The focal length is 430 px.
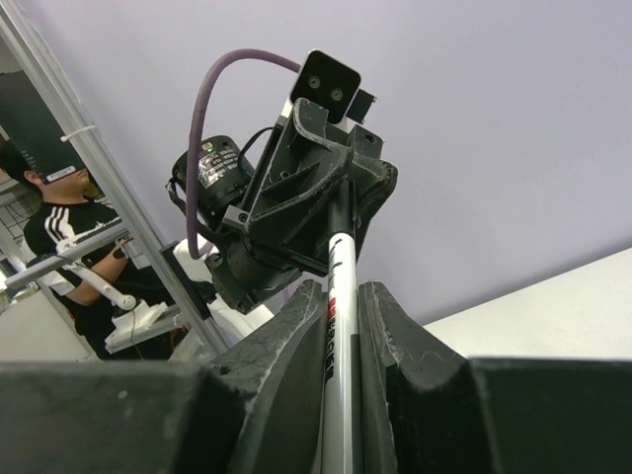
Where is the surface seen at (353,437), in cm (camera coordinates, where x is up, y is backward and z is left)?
(-4.6, -9.8, -0.9)

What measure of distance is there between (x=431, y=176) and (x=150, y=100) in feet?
1.491

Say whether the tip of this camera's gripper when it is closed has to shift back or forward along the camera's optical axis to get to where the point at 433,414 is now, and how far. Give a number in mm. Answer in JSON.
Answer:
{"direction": "back", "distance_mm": 107}

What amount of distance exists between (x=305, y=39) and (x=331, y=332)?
1.958ft

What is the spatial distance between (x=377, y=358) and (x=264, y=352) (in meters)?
0.022

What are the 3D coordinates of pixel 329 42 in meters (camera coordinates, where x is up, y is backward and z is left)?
(0.283, -0.624, -0.021)

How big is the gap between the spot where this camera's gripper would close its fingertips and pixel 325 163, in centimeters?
7.0

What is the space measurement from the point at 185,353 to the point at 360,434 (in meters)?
1.126

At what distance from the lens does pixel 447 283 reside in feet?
2.423

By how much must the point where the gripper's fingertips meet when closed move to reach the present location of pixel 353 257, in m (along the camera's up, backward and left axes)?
(0.011, -0.006, -0.004)

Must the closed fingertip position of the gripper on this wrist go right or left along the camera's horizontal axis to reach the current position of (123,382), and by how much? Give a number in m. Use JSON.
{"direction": "left", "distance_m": 0.024}

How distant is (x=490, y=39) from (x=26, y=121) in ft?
2.806

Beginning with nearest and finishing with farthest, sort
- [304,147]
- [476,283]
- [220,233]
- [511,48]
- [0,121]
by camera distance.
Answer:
[304,147], [220,233], [511,48], [476,283], [0,121]

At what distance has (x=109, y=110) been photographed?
2.286 feet

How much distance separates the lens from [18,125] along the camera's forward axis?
0.871 metres

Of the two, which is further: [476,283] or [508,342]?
[476,283]

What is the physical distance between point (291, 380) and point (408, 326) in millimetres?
39

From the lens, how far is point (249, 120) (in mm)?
679

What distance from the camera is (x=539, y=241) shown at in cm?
69.3

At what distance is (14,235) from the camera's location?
2774mm

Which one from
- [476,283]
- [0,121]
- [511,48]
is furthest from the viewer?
[0,121]

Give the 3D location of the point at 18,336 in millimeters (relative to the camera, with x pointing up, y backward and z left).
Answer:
(-564, -2563, 1683)

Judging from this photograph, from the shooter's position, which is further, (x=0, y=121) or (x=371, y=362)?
(x=0, y=121)

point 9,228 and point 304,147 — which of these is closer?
point 304,147

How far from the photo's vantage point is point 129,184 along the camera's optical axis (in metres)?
0.737

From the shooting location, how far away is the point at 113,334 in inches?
56.66

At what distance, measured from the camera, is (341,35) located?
0.618 metres
